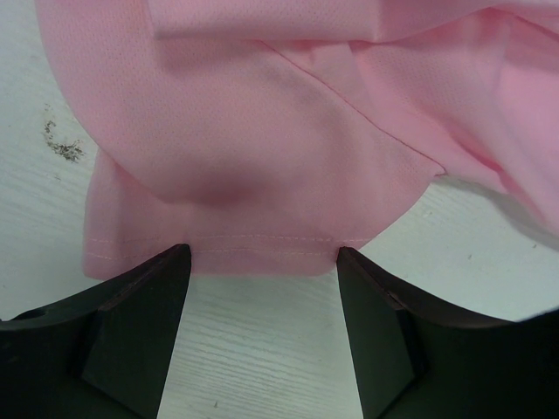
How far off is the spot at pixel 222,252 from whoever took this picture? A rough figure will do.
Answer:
15 centimetres
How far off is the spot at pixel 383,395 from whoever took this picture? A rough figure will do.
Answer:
9 centimetres
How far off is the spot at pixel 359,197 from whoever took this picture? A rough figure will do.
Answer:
15 centimetres
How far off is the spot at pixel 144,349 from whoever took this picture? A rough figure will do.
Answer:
10 centimetres
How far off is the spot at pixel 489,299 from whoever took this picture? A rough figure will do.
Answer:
19 centimetres
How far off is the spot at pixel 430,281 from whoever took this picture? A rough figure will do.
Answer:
18 centimetres
